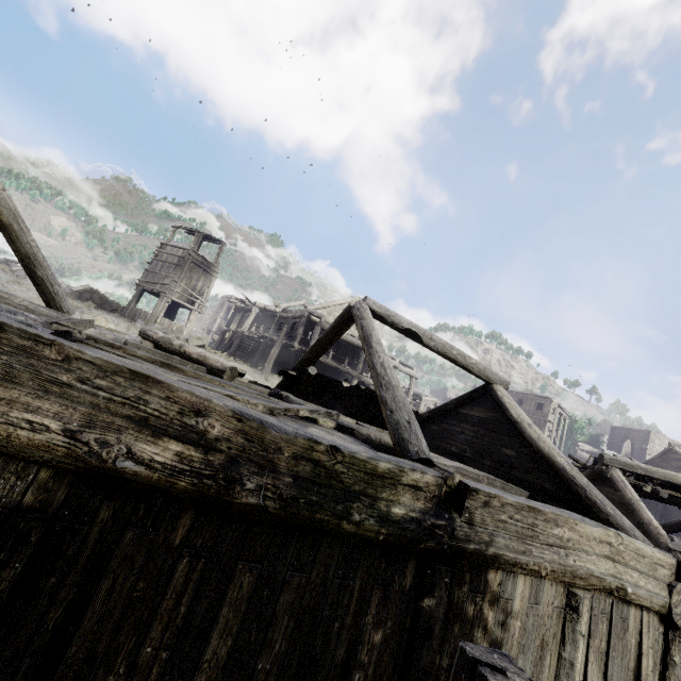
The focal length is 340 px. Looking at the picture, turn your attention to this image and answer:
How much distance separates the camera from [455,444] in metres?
10.1

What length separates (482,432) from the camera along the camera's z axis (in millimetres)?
9523

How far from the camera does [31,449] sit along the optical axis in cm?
237

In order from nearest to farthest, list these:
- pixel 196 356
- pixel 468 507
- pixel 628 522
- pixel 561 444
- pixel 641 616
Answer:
pixel 468 507
pixel 641 616
pixel 628 522
pixel 196 356
pixel 561 444

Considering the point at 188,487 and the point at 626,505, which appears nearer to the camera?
the point at 188,487

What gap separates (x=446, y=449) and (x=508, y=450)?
2.12 m

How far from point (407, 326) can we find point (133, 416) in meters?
7.33

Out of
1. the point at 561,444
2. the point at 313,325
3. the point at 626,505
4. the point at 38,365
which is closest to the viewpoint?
the point at 38,365

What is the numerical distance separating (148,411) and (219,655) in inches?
83.5

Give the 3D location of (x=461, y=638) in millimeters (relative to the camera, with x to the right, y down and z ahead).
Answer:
(1323, 3270, 3730)

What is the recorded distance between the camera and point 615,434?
51.2 metres

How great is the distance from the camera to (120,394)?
2.68 metres

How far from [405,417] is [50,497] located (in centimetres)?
390

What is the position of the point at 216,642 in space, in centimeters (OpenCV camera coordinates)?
(-103, 251, 283)

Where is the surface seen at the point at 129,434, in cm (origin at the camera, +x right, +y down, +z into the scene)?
(-164, 73, 264)

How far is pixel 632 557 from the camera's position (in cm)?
496

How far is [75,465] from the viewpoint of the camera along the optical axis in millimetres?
2480

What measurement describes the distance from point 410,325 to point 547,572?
19.6 ft

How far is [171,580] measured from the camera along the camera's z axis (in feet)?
9.02

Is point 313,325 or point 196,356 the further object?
point 313,325

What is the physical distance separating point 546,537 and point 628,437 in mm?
60707

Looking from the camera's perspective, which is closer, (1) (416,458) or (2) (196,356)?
(1) (416,458)

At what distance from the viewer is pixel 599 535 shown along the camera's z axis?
4746mm
